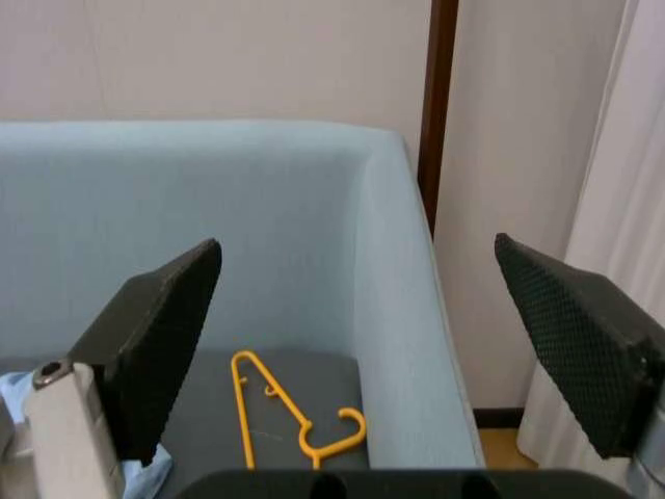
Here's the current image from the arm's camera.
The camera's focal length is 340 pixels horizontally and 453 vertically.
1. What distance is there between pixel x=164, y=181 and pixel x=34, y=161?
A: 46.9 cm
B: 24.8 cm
B
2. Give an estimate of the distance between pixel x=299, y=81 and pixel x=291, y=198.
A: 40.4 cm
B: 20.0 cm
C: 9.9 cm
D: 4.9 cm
B
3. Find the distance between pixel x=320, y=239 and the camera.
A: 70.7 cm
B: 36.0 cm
A
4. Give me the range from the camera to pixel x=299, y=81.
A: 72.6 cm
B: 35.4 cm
A
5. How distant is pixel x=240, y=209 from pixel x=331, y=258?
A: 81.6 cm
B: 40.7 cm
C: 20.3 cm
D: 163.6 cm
C
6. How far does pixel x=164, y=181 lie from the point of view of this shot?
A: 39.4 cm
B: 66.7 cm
B
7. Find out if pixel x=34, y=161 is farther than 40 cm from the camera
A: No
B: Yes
B
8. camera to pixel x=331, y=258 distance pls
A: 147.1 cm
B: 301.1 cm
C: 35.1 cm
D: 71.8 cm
D
